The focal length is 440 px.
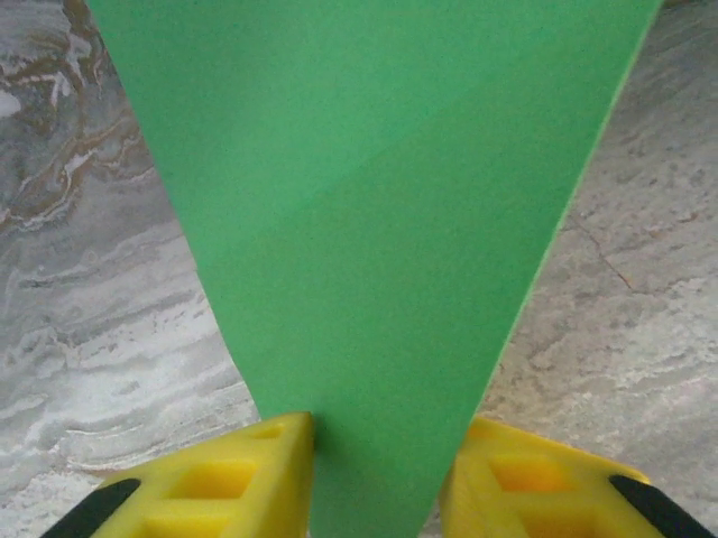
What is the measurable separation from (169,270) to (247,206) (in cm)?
3.5

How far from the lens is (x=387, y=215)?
0.250 ft

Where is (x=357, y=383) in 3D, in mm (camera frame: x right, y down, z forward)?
(-1, 22, 84)

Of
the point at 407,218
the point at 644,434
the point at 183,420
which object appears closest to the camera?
the point at 407,218

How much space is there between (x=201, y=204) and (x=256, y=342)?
0.121ft

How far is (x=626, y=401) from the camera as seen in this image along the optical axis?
0.095 m

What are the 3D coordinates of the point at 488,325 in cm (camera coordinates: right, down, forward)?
(1.9, 0.8, 6.6)

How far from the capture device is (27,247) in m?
0.127

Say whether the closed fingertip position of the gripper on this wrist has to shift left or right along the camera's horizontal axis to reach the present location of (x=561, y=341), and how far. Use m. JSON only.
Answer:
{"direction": "right", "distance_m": 0.043}

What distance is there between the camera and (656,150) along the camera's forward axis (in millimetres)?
95

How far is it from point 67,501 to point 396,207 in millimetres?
127

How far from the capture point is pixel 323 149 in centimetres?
8.7

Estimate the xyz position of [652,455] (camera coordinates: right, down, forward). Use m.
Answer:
(0.062, 0.040, 0.094)

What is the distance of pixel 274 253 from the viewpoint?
0.314 ft

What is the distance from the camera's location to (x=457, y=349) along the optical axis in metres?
0.070

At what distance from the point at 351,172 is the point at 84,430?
4.21 inches

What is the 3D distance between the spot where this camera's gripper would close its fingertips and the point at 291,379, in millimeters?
21

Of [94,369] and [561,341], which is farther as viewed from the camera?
[94,369]

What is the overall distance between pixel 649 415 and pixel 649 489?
0.042 m

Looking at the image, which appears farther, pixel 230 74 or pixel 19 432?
pixel 19 432

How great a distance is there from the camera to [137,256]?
120 millimetres

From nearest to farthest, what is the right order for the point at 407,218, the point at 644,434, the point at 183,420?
1. the point at 407,218
2. the point at 644,434
3. the point at 183,420

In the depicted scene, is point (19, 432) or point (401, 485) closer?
point (401, 485)

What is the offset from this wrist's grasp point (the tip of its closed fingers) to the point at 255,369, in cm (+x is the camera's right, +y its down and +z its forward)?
(-2.8, -1.1, 1.5)

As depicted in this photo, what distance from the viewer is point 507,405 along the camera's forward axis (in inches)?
3.94

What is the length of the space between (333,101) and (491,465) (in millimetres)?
70

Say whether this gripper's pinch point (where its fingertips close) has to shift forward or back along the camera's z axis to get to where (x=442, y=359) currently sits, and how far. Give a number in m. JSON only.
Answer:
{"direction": "back", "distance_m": 0.021}
